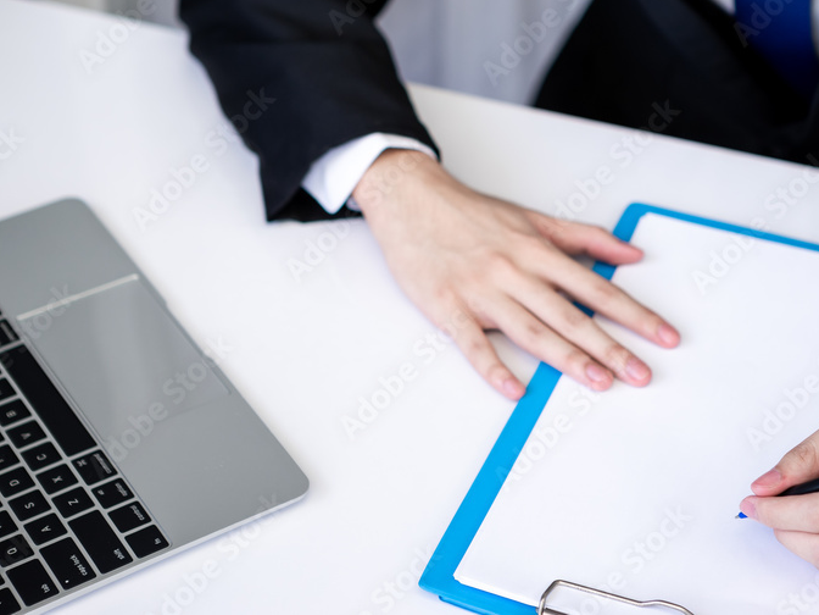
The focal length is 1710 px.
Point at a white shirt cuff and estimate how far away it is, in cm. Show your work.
Location: (351, 167)
Opposite edges: (310, 192), (413, 138)
Size in the image = sqrt((413 - 310)^2 + (192 - 138)^2) = 116 px
Physical size: about 7.4 cm
Distance from the camera = focal length * physical size / size in the image = 1710 * 7.4 / 116 = 109.1 cm
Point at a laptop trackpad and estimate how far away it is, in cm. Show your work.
Location: (123, 360)
Opposite edges: (23, 316), (218, 399)
Size in the image = sqrt((218 - 23)^2 + (399 - 316)^2) = 212 px
Physical size: about 11.8 cm
Distance from the camera = focal length * physical size / size in the image = 1710 * 11.8 / 212 = 95.2 cm
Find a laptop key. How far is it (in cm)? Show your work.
Location: (48, 402)
Opposite edges: (9, 349), (83, 450)
Size in the image = sqrt((83 - 9)^2 + (450 - 349)^2) = 125 px
Physical size: about 6.8 cm
Distance from the camera = focal length * physical size / size in the image = 1710 * 6.8 / 125 = 93.0 cm
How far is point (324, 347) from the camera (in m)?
0.972
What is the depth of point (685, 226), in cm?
104.8
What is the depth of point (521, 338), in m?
0.971
